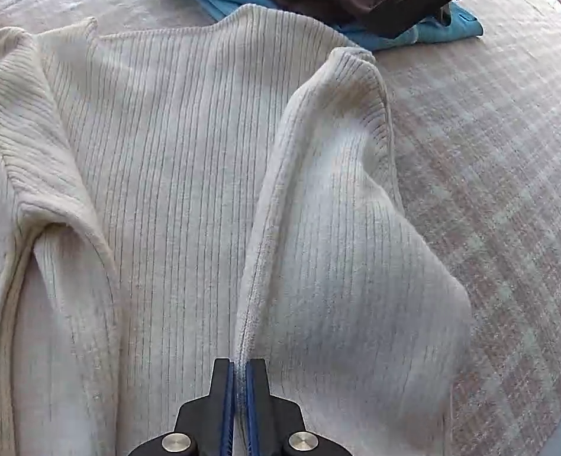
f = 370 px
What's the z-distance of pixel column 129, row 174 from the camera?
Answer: ~17.6 cm
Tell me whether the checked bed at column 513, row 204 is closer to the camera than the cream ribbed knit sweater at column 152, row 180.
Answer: no
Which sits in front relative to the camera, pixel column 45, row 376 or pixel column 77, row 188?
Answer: pixel column 45, row 376
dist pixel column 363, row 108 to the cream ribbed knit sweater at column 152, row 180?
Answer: ~11.5 cm
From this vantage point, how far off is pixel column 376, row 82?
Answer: ~18.3 cm
